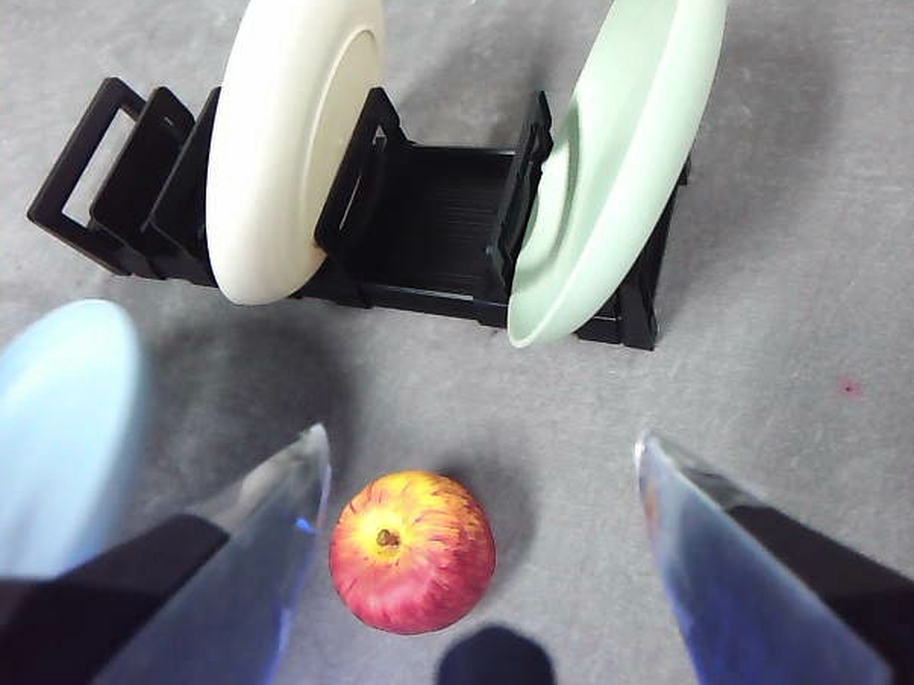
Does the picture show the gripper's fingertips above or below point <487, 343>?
below
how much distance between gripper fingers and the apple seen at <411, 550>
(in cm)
roughly 18cm
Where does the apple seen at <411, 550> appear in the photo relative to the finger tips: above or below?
below
